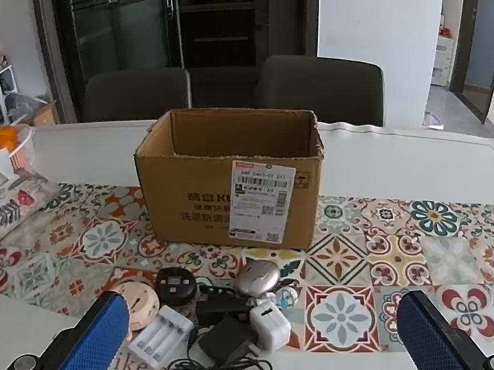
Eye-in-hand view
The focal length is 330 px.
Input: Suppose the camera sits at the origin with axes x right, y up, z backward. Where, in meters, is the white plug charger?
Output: 0.009, -0.133, -0.333
